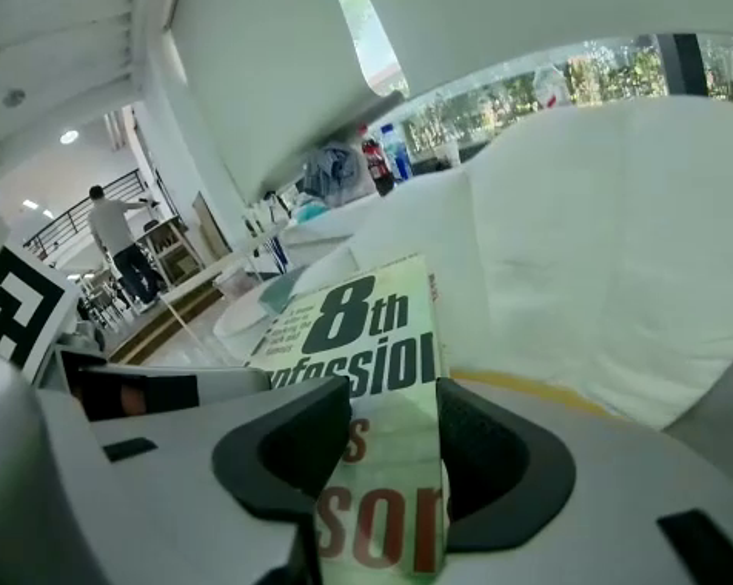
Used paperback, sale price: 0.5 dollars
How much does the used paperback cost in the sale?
0.5 dollars
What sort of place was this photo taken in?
A bright indoor room with windows
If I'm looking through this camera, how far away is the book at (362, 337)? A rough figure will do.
144 millimeters
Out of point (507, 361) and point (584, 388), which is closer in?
Point (584, 388)
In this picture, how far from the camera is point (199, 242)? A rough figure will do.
2620 millimeters
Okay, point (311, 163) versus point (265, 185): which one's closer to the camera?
Point (311, 163)
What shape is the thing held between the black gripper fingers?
Flat and rectangular
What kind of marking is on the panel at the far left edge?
It has a bold black-and-white blocky pattern, like a square marker.
